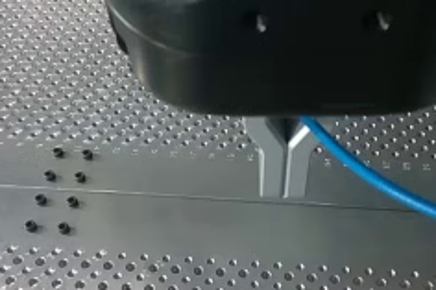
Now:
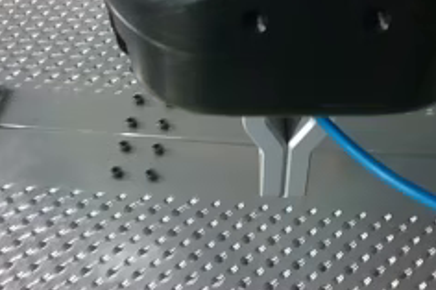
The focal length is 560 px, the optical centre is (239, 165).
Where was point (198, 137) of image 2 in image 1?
[113, 190]
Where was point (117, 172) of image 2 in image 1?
[31, 226]
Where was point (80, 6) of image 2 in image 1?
[10, 59]
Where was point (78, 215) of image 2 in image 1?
out of view
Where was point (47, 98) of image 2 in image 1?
out of view
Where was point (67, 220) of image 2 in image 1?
out of view
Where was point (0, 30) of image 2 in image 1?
out of view
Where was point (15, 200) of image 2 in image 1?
out of view
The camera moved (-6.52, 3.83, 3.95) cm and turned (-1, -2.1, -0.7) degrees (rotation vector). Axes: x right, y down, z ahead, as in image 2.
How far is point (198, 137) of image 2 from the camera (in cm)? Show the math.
In image 1: (113, 190)
Lens distortion: small
Without the rotation = (113, 190) rotated by (1, 2.1, 0.7) degrees = (134, 179)
Parallax in x = 134 - 198 = -64 px
Pixels from centre = 134 - 239 = -105 px
Depth = (focal length * move right - pixels from centre * move ahead) / parallax = (560 * (-6.52) - (-105) * 3.95) / (-64) = (-3651.2 - (-414.75)) / (-64) = -3236.45 / (-64) = 50.6 cm
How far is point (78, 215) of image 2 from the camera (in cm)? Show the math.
In image 1: out of view, so can't triangulate
Estimated depth ~ 45.9 cm
